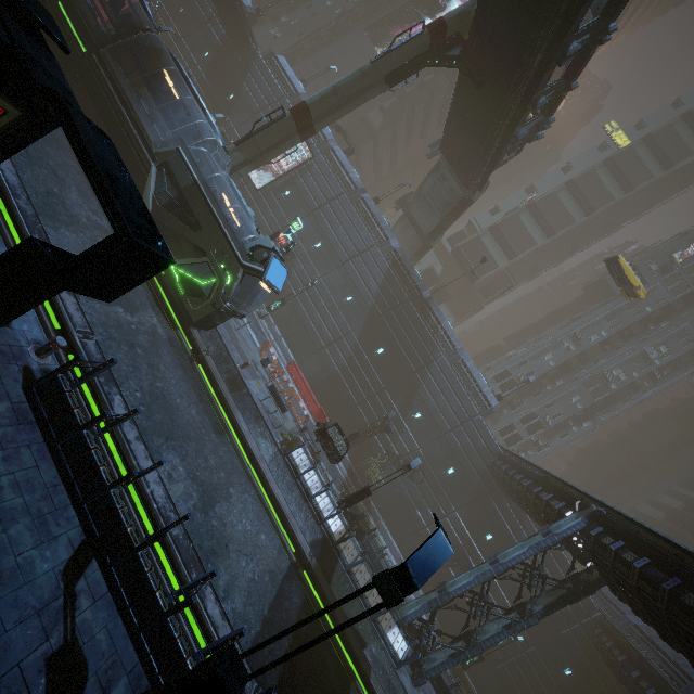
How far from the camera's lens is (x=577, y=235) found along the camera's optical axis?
1969 inches

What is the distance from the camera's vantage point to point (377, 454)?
101ft

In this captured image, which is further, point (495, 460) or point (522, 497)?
point (495, 460)

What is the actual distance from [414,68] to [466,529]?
1345 inches

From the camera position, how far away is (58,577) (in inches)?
215

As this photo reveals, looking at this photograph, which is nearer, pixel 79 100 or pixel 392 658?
pixel 392 658

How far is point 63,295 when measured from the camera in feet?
31.0

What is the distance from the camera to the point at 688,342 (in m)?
42.4

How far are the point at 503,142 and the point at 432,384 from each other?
1887 centimetres

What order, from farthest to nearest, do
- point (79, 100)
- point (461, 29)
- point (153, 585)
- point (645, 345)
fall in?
point (645, 345) > point (461, 29) > point (79, 100) > point (153, 585)

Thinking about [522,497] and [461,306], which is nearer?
[522,497]

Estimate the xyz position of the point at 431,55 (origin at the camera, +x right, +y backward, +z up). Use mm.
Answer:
(4935, -20375, 17096)

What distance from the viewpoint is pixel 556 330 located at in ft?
177

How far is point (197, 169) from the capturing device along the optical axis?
16656mm

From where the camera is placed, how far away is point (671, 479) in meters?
50.1

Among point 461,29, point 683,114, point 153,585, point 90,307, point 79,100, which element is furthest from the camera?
point 683,114

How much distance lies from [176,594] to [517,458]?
26.1m

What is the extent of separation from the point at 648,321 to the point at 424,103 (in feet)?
137

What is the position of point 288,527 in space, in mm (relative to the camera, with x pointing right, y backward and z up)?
(-2449, -14648, -7622)

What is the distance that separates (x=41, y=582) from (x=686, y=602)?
55.1ft

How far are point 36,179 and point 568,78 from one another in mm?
26332

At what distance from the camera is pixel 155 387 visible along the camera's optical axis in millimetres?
12320

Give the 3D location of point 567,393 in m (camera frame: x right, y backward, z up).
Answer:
(27.39, -43.06, -5.72)
